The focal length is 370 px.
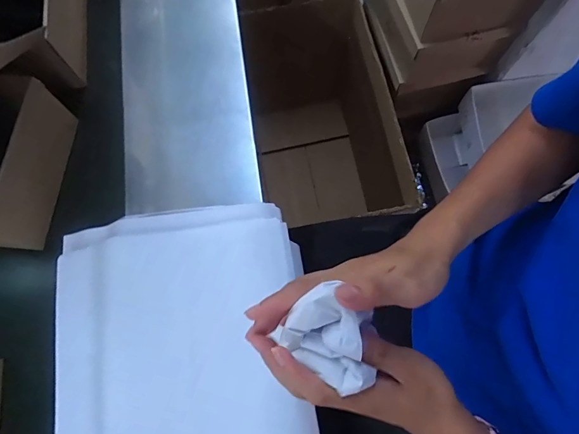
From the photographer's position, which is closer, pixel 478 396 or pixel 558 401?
pixel 558 401

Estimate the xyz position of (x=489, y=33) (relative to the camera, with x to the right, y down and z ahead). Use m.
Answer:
(0.454, -0.417, 0.849)

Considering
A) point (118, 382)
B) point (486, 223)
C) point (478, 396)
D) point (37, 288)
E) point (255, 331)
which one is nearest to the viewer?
point (255, 331)

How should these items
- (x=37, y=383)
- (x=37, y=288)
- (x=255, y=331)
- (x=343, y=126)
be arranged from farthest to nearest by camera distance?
(x=343, y=126)
(x=37, y=288)
(x=37, y=383)
(x=255, y=331)

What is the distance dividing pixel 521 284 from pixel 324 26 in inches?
38.92

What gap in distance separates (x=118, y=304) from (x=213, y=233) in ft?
0.560

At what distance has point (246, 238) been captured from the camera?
576 millimetres

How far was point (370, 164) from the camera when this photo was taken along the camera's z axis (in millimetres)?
1249

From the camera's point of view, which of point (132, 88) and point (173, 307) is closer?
point (173, 307)

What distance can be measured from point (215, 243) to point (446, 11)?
0.651m

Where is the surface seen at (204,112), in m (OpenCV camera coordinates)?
(-0.152, -0.186, 0.669)

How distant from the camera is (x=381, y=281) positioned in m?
0.304

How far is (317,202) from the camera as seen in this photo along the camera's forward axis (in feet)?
4.717

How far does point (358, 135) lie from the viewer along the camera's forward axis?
1313 mm

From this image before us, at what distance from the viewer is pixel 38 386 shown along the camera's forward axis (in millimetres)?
672

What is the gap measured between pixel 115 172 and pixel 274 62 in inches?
30.44

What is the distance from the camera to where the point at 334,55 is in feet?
4.080

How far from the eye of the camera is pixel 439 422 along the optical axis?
13.13 inches

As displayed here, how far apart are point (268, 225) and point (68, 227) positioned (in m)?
0.365

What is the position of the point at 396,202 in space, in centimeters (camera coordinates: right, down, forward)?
(32.3, -4.5, 113.3)

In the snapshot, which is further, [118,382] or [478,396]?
[118,382]

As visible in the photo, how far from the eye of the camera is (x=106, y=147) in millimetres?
692

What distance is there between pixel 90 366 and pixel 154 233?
20.7 cm
